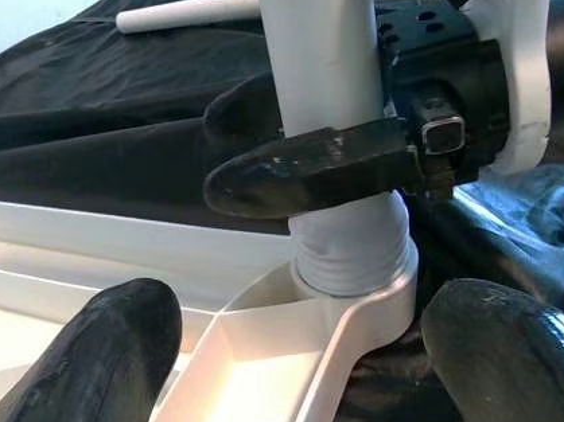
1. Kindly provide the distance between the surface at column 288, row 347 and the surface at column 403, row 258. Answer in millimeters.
Somewhere around 58 mm.
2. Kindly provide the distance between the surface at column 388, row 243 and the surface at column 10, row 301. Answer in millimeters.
Somewhere around 178 mm.
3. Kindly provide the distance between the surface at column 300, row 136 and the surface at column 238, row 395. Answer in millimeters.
Somewhere around 98 mm.
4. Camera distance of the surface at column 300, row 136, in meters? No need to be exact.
Close to 0.18 m.
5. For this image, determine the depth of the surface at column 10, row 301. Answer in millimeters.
254 mm.
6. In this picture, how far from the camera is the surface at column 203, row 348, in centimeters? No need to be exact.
It's about 20 cm away.
